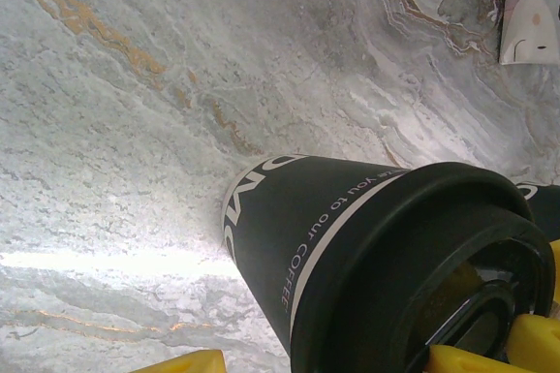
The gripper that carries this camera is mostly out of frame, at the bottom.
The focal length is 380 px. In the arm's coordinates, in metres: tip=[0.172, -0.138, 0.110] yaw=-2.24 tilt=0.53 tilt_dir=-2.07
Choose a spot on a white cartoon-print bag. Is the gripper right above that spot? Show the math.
White cartoon-print bag: pixel (549, 27)
Going straight down, the gripper lands at: (320, 369)
Offset right in the picture ≈ 0.193 m
Offset up in the picture ≈ 0.095 m
Picture right, in the arm's axes = (cos(yaw), sin(yaw)) = (cos(-2.24), sin(-2.24)) = (-0.620, -0.784)
Picture up, in the arm's axes = (-sin(yaw), cos(yaw)) = (0.784, -0.620)
Move = offset right * picture right + offset up * picture up = 0.193 * (-0.620, -0.784) + 0.095 * (0.784, -0.620) = (-0.045, -0.210) m
New position = tip + move = (0.172, -0.138) + (-0.045, -0.210) = (0.127, -0.348) m
Distance to move = sqrt((-0.045)^2 + (-0.210)^2) = 0.215 m
Lined up (within 0.02 m)? 0.215 >= 0.02, so no
